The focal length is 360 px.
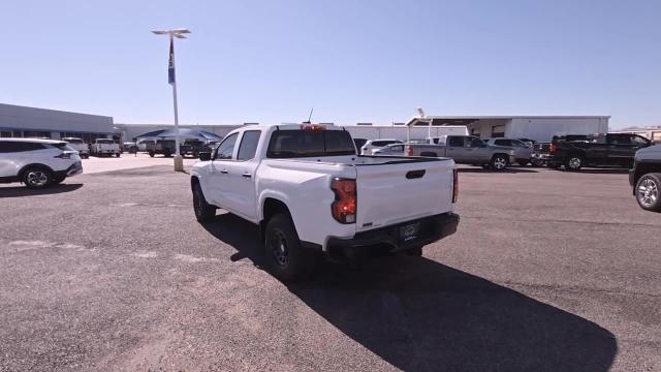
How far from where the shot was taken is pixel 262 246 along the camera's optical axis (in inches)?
222

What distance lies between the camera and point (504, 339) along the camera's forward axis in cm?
301

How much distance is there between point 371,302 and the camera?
3.73 metres

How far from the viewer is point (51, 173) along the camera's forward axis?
12336 mm

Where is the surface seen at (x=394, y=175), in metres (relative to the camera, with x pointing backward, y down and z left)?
(-3.67, -0.11, -0.65)

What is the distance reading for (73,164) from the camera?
12.8 metres

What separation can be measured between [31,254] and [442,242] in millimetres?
6283

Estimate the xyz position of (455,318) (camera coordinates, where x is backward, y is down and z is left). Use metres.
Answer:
(-3.36, 1.25, -1.18)

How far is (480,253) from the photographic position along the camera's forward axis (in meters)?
5.23

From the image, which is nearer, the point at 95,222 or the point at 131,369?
the point at 131,369

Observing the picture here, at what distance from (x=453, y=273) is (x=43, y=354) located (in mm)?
4184

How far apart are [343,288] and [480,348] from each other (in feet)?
5.26

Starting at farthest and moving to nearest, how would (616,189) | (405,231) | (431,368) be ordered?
1. (616,189)
2. (405,231)
3. (431,368)

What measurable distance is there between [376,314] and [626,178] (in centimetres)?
1693

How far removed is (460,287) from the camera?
4.06m

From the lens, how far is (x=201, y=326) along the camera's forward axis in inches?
129

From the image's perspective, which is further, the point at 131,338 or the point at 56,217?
the point at 56,217

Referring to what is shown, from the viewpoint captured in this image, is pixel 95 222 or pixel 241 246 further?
pixel 95 222

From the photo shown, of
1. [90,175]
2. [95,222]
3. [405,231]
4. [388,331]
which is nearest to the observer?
[388,331]

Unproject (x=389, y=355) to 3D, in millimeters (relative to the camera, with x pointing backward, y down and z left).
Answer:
(-2805, 1334, -466)

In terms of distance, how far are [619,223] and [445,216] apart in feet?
16.4

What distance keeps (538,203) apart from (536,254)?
15.7ft

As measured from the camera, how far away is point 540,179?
14773 millimetres
